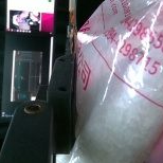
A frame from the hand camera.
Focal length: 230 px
1. From the camera, how far is the spot at (142, 141)?
Around 7.1 centimeters.
2. When you look at this picture and think about how far things are from the camera, which would you say is nearer, the spot at (155, 23) or the spot at (55, 19)?
The spot at (155, 23).
3. Does the bag at (158, 78) fall at a range of less than 10 centimeters from the camera? (Y/N)
Y.
4. How far does the spot at (23, 135) lie from the point of view of this shot?
Around 6.8 centimeters.
5. What's the as-the-crow-flies distance from the bag at (158, 78) to the spot at (55, 19)?
Around 205.7 centimeters.
6. Which is nearer to us in this shot, the spot at (37, 149) or the spot at (39, 108)?
The spot at (37, 149).
